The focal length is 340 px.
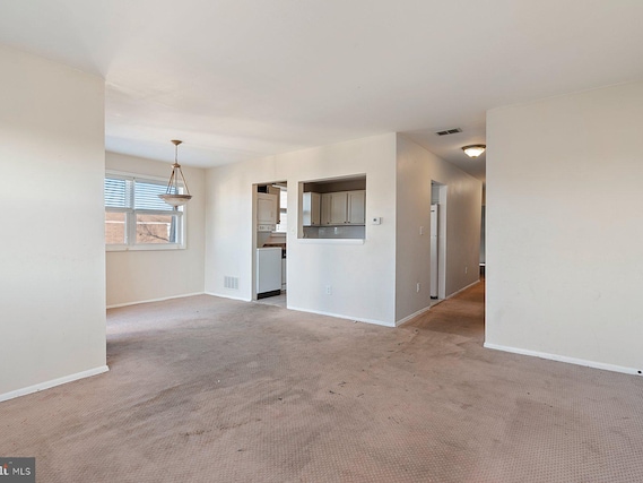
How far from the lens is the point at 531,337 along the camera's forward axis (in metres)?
3.37

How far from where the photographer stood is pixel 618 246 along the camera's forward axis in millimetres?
2963

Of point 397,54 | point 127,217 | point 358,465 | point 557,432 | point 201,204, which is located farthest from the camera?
point 201,204

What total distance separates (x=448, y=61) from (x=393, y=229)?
2.16 meters

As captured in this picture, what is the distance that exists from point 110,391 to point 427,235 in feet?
14.4

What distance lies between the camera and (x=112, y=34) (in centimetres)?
225

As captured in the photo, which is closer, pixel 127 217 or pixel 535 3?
pixel 535 3

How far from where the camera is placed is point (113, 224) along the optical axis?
5565 mm

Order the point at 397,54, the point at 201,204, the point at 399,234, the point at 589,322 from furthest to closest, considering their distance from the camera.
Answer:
1. the point at 201,204
2. the point at 399,234
3. the point at 589,322
4. the point at 397,54

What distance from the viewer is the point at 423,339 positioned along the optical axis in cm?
386

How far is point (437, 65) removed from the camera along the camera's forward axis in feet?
8.64

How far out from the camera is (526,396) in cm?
251

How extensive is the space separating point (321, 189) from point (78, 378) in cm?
568

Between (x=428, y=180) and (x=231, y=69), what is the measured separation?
3563 mm

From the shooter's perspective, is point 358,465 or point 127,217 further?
point 127,217

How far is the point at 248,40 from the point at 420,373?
2901mm

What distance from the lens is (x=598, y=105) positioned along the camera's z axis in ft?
9.99

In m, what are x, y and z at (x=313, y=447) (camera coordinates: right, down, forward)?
(-0.04, 1.13, 1.88)

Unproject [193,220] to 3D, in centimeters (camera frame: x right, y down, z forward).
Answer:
(-252, -42, 667)

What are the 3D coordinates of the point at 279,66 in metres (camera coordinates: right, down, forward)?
(-0.33, -1.37, 2.66)

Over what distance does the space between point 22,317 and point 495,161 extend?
4368mm

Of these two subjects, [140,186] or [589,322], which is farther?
[140,186]

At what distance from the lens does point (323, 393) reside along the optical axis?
2534mm
